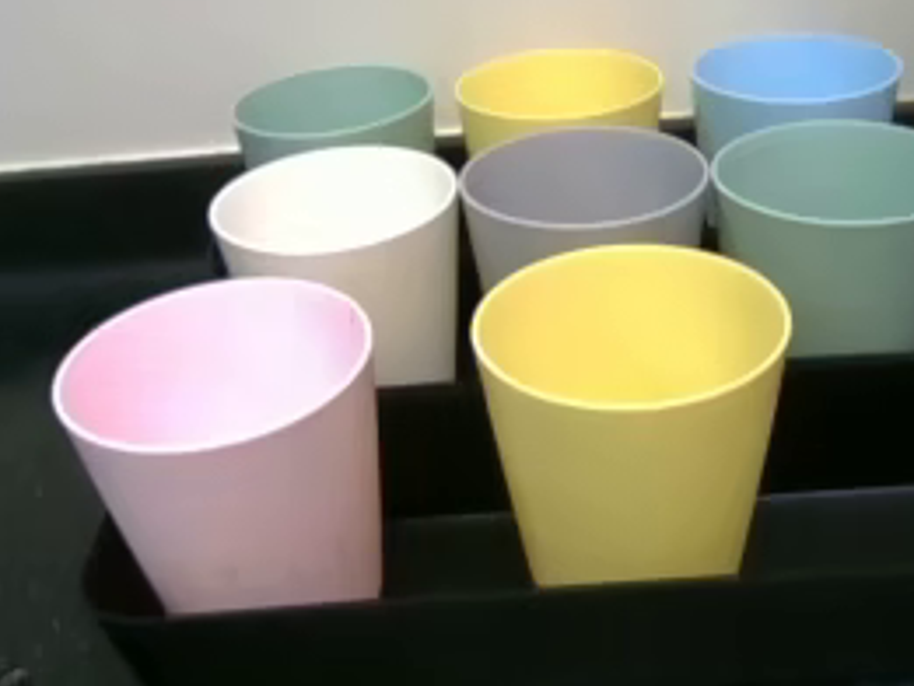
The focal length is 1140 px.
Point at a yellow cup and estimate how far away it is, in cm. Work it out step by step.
Location: (628, 334)
Edge pixels: (626, 245), (648, 577)
Apparent size = sqrt((648 - 626)**2 + (577 - 245)**2) = 333 px
Physical size ~ 9.1 cm
Distance = focal length * physical size / apparent size = 1140 * 9.1 / 333 = 31.2 cm
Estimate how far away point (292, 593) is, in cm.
29.1
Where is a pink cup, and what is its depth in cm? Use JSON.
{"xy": [215, 383], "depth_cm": 32.0}
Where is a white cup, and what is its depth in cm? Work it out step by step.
Location: (330, 218)
Edge pixels: (229, 266), (457, 266)
Apparent size = 457 - 229 = 228 px
Physical size ~ 7.2 cm
Distance = focal length * physical size / apparent size = 1140 * 7.2 / 228 = 36.0 cm
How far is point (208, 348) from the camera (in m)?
0.318
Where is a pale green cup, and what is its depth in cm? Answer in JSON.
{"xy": [845, 190], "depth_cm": 40.0}
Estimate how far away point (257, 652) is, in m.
0.283
